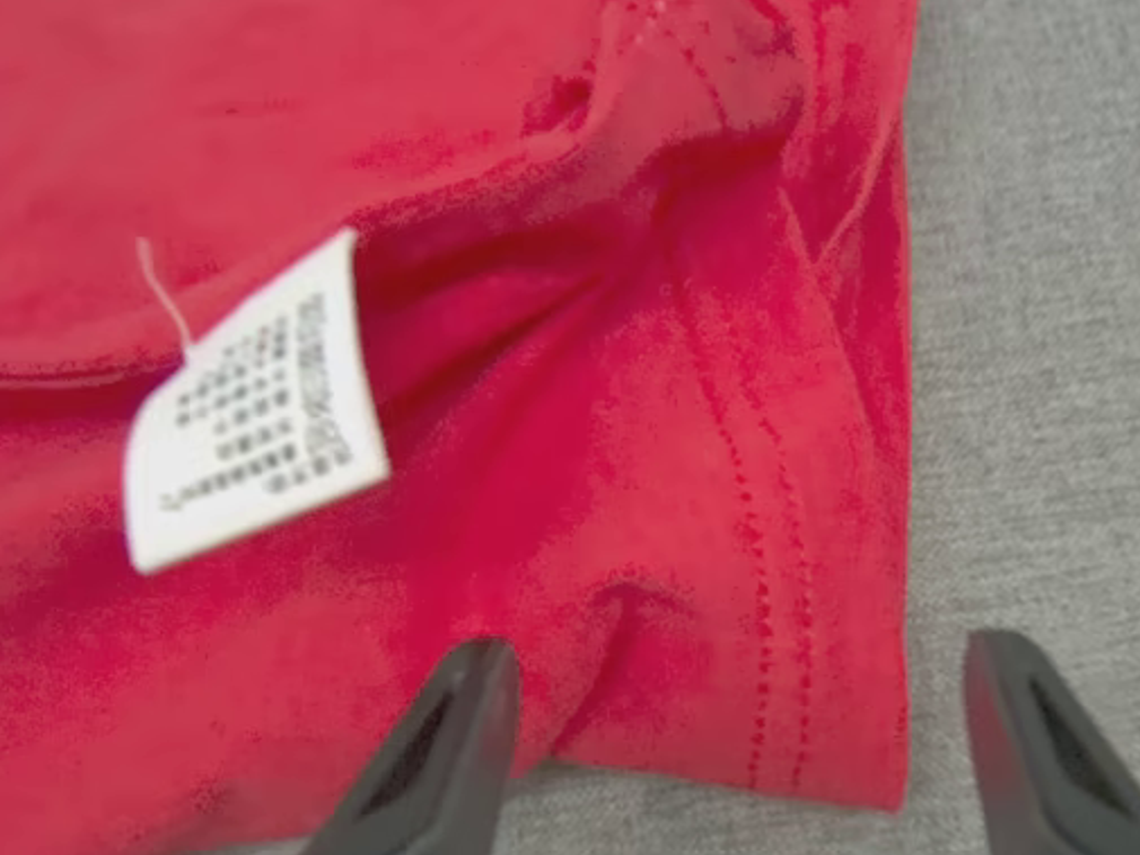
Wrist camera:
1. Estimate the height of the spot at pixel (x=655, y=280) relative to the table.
0.7 in.
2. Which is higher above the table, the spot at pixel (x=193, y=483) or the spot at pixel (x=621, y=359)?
The spot at pixel (x=193, y=483).
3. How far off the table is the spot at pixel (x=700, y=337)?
0.7 in.
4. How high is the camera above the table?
5.5 in.
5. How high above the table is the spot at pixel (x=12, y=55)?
0.0 in.
